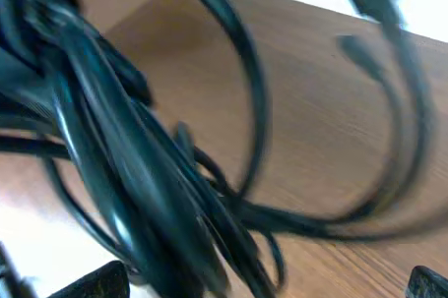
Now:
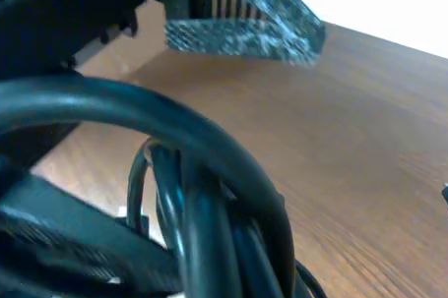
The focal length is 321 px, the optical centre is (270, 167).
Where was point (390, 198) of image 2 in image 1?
[346, 168]
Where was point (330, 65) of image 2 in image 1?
[281, 39]
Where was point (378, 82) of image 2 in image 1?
[330, 54]
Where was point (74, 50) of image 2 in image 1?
moved
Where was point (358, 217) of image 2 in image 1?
[316, 190]
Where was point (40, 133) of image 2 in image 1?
moved
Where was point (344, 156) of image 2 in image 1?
[299, 131]
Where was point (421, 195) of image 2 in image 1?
[375, 163]
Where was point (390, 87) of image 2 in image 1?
[341, 58]
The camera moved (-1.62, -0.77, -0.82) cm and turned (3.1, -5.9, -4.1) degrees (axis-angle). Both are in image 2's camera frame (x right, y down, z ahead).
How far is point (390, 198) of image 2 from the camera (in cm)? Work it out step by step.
Match in image 1: (346, 168)
Lens distortion: small
With the camera's turn undone = (346, 168) rotated by (-3.1, 5.9, 4.1) degrees = (381, 193)
Parallax in x = 381 - 390 = -9 px, too small to triangulate
Depth by eye ~ 45.3 cm
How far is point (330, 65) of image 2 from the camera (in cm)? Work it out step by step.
Match in image 1: (281, 39)
Lens distortion: small
With the camera's turn undone = (281, 39) rotated by (-3.1, 5.9, 4.1) degrees = (322, 60)
Parallax in x = 322 - 330 = -8 px, too small to triangulate
Depth by eye ~ 66.8 cm
